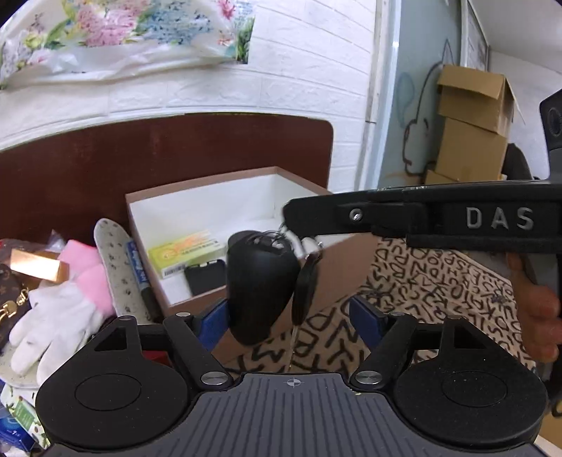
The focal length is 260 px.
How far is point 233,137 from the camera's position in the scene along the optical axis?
17.53 inches

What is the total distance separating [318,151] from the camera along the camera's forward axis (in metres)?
0.59

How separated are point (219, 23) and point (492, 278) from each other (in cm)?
72.4

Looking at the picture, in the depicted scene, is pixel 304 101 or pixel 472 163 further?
pixel 472 163

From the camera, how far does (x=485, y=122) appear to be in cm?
81.6

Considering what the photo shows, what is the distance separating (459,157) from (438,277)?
83.6 centimetres

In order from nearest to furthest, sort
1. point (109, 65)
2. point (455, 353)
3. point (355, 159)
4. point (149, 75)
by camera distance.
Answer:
point (455, 353)
point (109, 65)
point (149, 75)
point (355, 159)

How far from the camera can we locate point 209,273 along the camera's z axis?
39.6 cm

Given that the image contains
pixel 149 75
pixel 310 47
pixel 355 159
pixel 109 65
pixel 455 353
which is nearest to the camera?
pixel 455 353

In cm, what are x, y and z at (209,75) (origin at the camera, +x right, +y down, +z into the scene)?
(-14.8, -29.5, 39.0)

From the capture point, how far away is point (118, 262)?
283 millimetres

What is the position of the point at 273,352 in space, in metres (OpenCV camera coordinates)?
(-0.021, 0.136, 0.295)

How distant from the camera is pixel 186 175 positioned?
41.8 cm

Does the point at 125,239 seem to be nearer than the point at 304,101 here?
Yes

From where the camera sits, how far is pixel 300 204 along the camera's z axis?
0.12 m

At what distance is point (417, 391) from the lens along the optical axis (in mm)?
50

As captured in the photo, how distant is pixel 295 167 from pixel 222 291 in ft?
1.37

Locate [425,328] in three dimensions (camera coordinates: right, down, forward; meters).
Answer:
(0.050, 0.034, 0.086)

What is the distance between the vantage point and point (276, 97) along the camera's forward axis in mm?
508

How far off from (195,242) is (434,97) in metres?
1.20

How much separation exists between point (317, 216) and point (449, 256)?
549 millimetres

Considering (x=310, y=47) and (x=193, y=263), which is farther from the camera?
(x=310, y=47)

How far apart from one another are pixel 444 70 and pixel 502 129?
38.5cm
